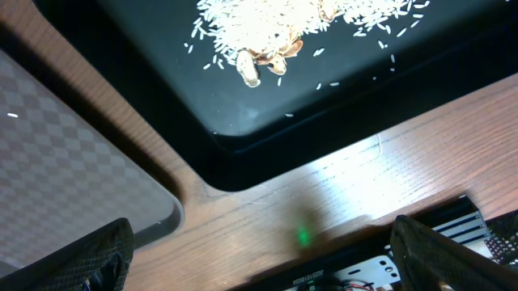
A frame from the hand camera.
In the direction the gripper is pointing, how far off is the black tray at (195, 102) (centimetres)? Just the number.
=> 13.2
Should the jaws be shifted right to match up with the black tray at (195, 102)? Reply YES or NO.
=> NO
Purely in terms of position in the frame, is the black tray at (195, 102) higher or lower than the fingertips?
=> higher
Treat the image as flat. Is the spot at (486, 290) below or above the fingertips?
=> below
